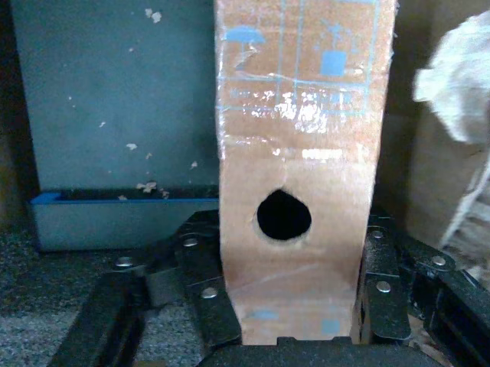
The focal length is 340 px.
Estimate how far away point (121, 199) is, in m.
0.24
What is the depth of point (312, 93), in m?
0.09
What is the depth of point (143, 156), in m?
0.24
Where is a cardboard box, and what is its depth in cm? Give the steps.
Pixel: (300, 153)
Endpoints: (220, 172), (374, 172)
Apparent size = 374 - 220 = 154 px
Actual size ≈ 4.7 cm
Depth = focal length * actual size / apparent size = 340 * 4.7 / 154 = 10.4 cm
